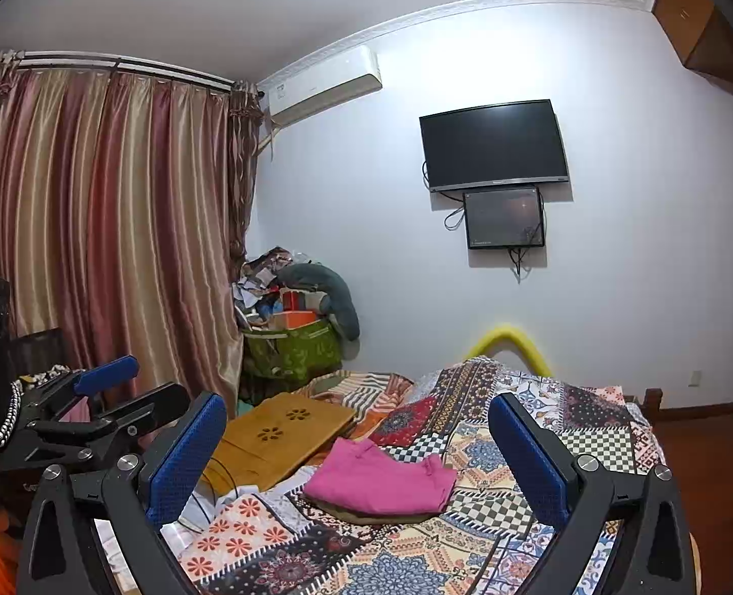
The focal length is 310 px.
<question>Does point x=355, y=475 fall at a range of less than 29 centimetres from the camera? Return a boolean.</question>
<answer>false</answer>
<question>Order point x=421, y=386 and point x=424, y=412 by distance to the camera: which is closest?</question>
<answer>point x=424, y=412</answer>
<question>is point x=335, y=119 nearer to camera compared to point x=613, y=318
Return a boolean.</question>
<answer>false</answer>
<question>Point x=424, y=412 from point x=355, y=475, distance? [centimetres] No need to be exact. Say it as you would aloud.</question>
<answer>thirty-three centimetres</answer>
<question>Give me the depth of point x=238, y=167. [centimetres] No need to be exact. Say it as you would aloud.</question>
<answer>one hundred ninety-nine centimetres</answer>
